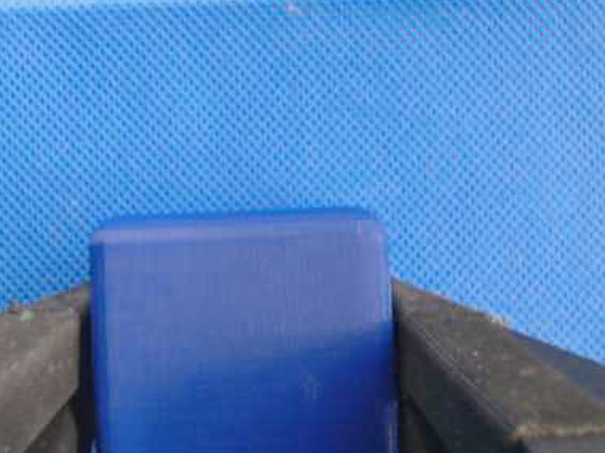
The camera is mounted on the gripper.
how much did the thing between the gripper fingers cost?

i can't tell its price from a photo.

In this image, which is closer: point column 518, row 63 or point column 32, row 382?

Point column 32, row 382.

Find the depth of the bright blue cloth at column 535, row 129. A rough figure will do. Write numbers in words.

Nineteen centimetres.

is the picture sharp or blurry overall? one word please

blurry

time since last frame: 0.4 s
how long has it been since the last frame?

0.4 s

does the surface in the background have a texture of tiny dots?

yes, it's covered in a fine dotted pattern.

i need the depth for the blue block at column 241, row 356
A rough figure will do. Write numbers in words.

Fourteen centimetres.

